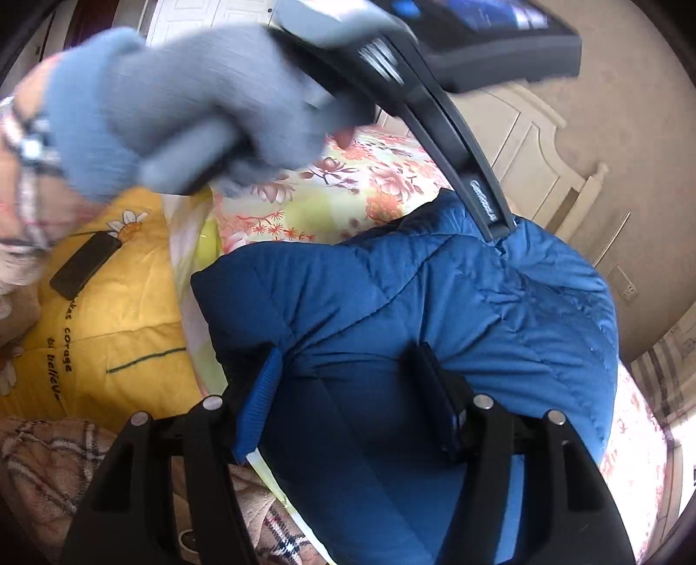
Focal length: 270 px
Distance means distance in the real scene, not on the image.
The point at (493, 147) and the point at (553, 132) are 0.308 m apart.
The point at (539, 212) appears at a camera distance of 0.884 m.
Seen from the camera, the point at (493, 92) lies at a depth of 0.869 m.
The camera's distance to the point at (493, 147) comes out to 0.971 m.
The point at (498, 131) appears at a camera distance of 0.930 m.
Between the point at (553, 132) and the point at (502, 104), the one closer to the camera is the point at (553, 132).
